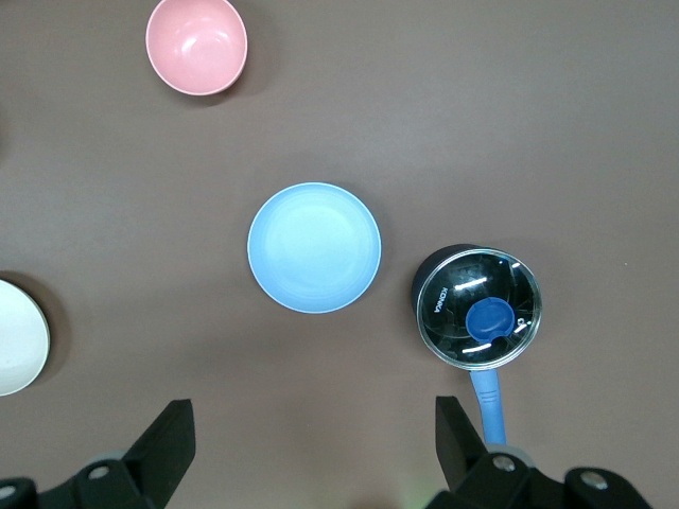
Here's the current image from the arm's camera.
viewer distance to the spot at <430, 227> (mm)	630
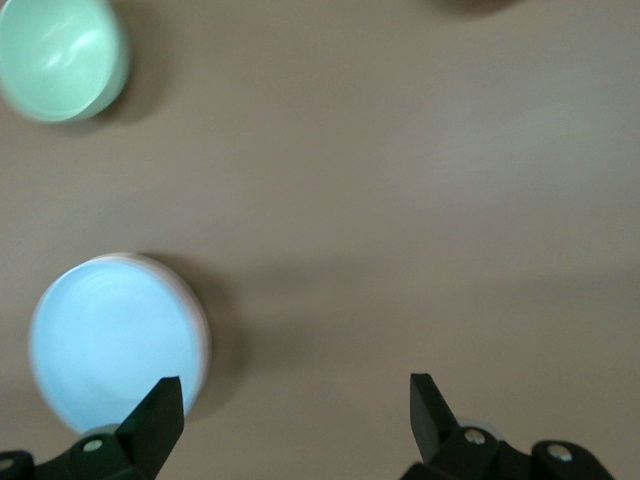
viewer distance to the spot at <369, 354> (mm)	405
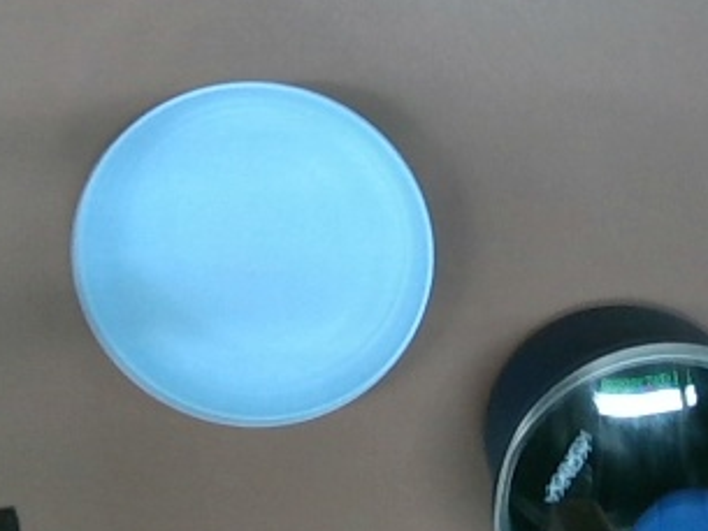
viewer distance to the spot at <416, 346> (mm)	533
